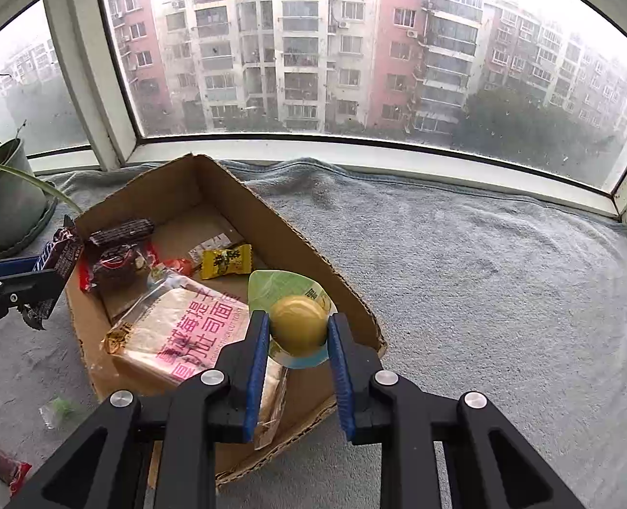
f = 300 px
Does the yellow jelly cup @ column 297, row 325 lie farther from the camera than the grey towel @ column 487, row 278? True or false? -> False
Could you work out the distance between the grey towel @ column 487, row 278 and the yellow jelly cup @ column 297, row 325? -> 23.5 cm
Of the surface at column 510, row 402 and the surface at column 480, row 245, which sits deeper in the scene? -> The surface at column 480, row 245
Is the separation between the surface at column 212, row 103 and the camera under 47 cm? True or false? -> True
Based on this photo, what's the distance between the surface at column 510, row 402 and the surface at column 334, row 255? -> 21.5 cm
